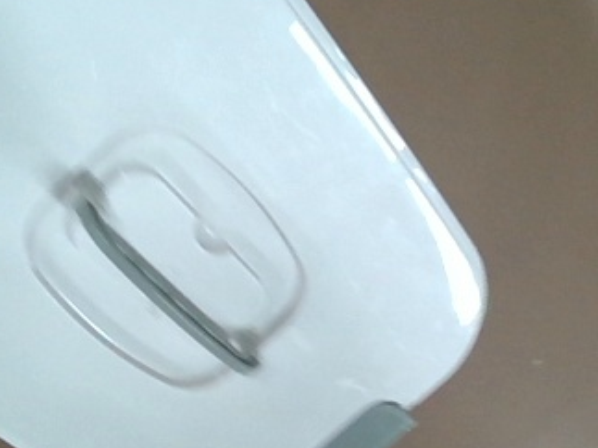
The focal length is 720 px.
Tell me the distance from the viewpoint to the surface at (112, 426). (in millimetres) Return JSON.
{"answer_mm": 349}
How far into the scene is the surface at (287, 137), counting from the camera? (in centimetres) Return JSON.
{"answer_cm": 32.7}
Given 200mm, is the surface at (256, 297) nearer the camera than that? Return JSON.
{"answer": false}
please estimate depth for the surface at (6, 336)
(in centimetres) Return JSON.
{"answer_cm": 31.6}
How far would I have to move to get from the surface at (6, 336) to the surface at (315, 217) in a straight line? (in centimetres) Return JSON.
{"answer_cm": 15.0}
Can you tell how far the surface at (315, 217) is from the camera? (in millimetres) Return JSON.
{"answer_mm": 345}
